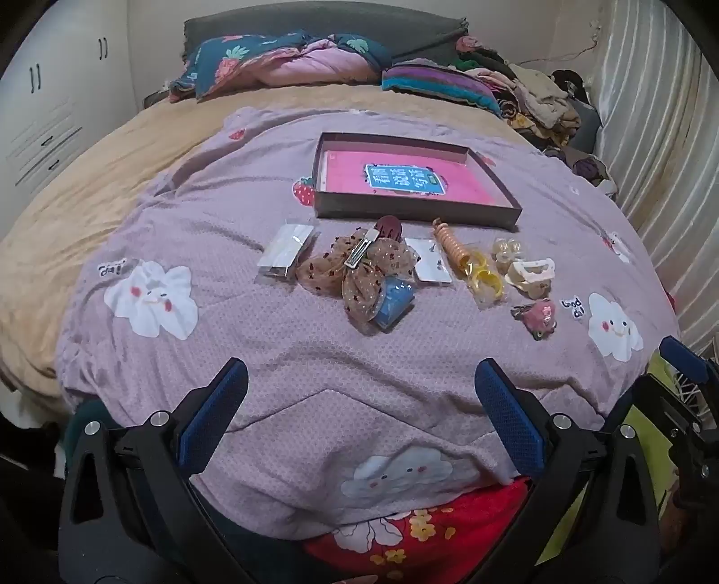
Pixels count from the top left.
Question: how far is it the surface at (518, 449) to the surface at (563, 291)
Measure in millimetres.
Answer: 324 mm

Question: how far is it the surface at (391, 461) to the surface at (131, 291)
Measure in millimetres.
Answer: 325 mm

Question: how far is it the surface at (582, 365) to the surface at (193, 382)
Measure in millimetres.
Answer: 405 mm

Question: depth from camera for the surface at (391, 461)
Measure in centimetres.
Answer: 20.0 cm

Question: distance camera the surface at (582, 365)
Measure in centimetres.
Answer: 23.4 cm

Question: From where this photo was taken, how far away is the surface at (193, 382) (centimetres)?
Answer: 20.0 cm

